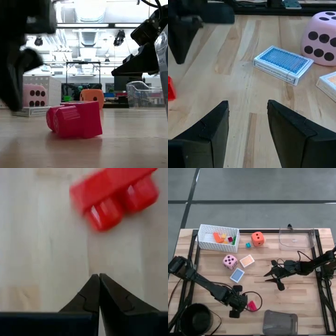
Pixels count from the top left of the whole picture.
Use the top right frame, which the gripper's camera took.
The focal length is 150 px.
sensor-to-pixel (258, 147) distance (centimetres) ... 18.4
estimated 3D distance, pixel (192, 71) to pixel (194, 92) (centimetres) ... 6.2
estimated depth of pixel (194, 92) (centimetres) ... 24.5
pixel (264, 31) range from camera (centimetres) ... 42.4
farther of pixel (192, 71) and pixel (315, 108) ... pixel (192, 71)
